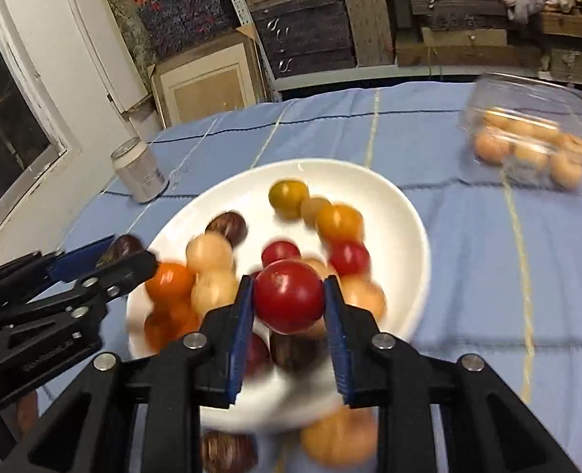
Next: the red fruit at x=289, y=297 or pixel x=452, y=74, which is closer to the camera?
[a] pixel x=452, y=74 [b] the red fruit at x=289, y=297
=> [b]
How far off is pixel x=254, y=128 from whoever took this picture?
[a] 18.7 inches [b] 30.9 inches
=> [a]
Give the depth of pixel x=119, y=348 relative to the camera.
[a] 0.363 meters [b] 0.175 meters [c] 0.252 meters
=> [c]
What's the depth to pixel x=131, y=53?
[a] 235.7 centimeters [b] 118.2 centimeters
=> [b]
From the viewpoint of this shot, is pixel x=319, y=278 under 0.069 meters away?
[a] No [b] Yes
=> [a]
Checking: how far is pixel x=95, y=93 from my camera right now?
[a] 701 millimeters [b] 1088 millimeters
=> [b]
